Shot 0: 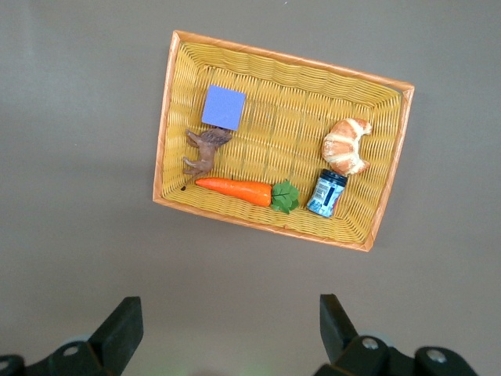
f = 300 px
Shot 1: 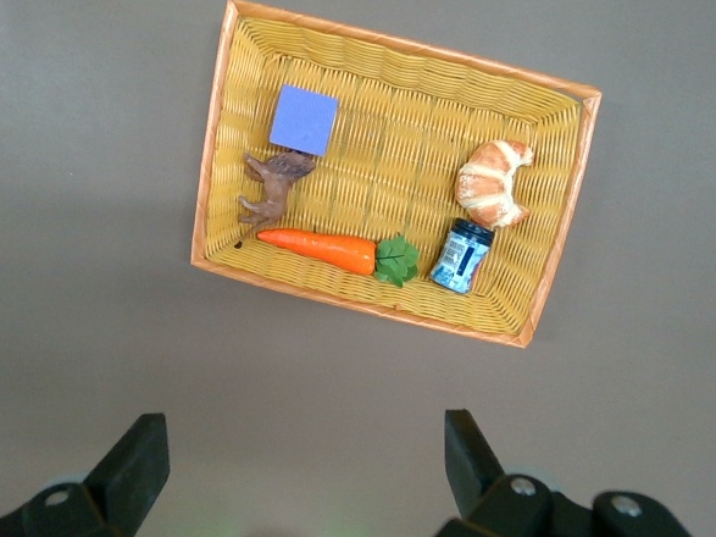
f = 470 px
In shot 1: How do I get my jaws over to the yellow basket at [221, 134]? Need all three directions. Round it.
Left: 11 centimetres, up: 14 centimetres, forward: 35 centimetres
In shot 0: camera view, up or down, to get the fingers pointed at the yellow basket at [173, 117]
Up
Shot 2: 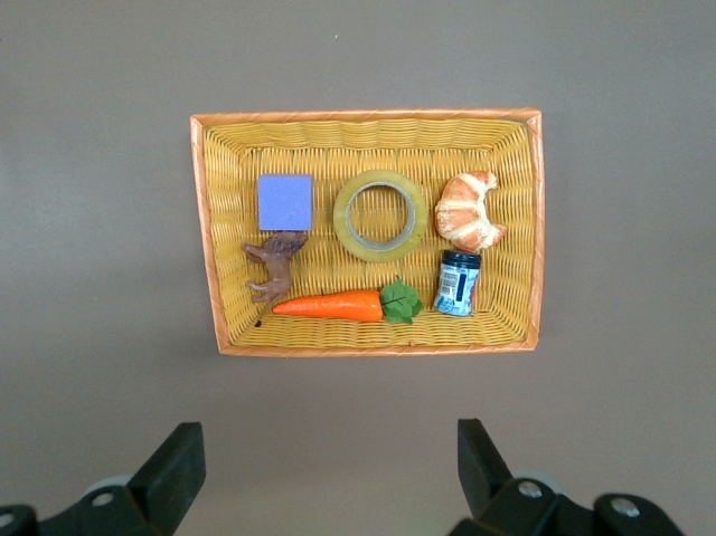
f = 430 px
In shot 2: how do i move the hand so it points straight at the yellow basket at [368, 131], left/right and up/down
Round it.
Right: 2 centimetres, up: 18 centimetres
